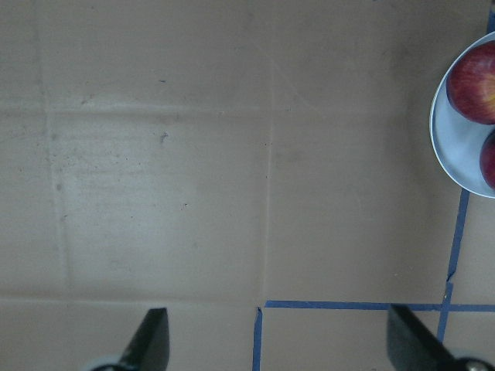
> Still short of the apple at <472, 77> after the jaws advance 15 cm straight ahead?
Yes.
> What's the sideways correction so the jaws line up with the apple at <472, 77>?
To line the gripper up with the apple at <472, 77>, it needs to move 195 mm right.
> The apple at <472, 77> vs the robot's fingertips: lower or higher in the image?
In the image, the apple at <472, 77> appears higher than the robot's fingertips.
